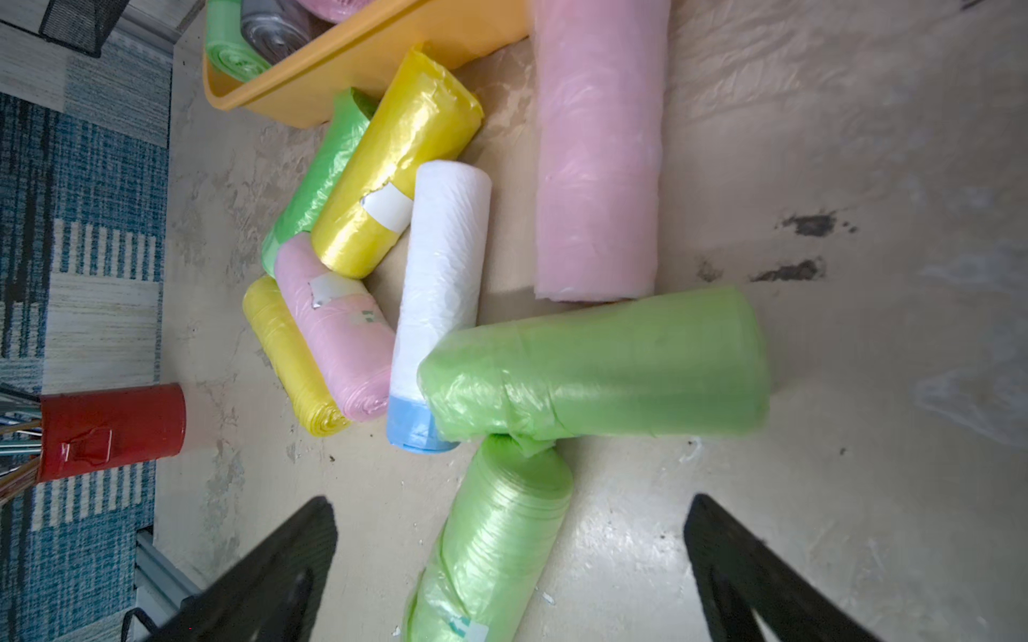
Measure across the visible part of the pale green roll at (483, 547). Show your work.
Real span ≈ 5.0 cm
Edges: (442, 529), (542, 573)
Apparent span = √((542 − 442)² + (573 − 529)²) = 109 px
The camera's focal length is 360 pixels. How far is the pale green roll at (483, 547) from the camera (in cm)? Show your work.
Depth = focal length × real span / apparent span = 360 × 5.0 / 109 = 16.5 cm
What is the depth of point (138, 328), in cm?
56.8
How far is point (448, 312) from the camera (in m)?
0.194
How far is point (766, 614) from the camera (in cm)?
6.8
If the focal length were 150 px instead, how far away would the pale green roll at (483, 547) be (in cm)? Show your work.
Depth = focal length × real span / apparent span = 150 × 5.0 / 109 = 6.9 cm
